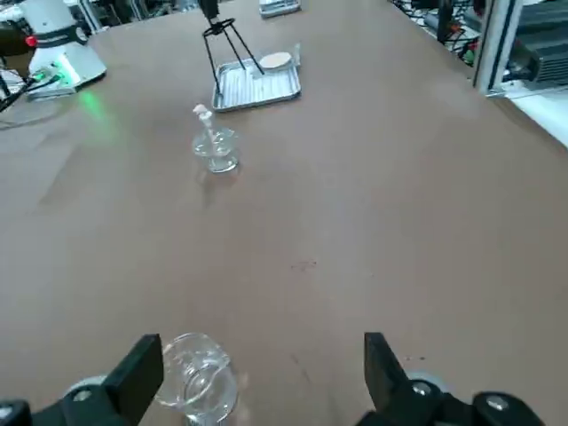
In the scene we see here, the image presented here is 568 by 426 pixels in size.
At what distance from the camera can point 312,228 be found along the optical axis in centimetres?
46.6

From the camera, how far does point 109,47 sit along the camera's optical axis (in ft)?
4.310

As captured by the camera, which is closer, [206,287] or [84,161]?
[206,287]

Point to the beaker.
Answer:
(199, 379)

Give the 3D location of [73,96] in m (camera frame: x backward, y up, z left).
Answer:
(-0.991, 0.344, 0.616)

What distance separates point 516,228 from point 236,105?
563mm

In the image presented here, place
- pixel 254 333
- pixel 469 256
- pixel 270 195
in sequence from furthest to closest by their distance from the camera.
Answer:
1. pixel 270 195
2. pixel 469 256
3. pixel 254 333

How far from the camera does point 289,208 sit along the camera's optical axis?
1.646 feet

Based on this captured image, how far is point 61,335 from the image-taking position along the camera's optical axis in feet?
1.333

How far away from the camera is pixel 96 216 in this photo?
561 millimetres

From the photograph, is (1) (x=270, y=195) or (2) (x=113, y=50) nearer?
(1) (x=270, y=195)

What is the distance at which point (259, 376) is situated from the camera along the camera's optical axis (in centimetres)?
33.6

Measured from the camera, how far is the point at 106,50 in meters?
1.291

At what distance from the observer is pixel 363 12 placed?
1.106 m

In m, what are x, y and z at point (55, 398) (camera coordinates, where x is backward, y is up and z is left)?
(-0.353, -0.190, 0.237)

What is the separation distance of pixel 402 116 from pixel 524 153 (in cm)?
20.6

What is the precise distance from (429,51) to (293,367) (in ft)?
2.591

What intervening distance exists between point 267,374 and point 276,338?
0.124ft
